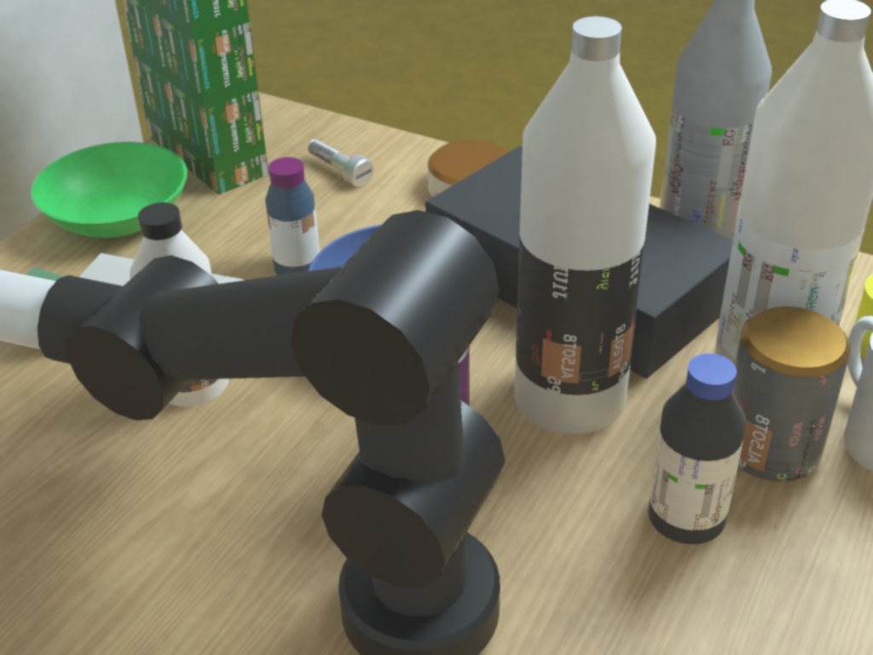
Operator: Work out how much farther the bolt located at (x=350, y=168) lies from the camera than pixel (x=700, y=233) does.
Robot: around 16.5cm
Operator: Work out how much farther pixel (x=306, y=258) lies from the camera than pixel (x=855, y=409) does.
Robot: around 18.5cm
Operator: So how far is pixel (x=701, y=362) from the bottle located at (x=697, y=454)?
Robot: around 6.0cm
Operator: Depth reading at pixel (x=643, y=541)?
Robot: around 81.3cm
Operator: i need the depth for the bottle located at (x=697, y=454)
Robot: around 75.5cm
Operator: Depth ordering question: pixel (x=701, y=362) in front of pixel (x=479, y=405) relative to the camera?
Robot: yes
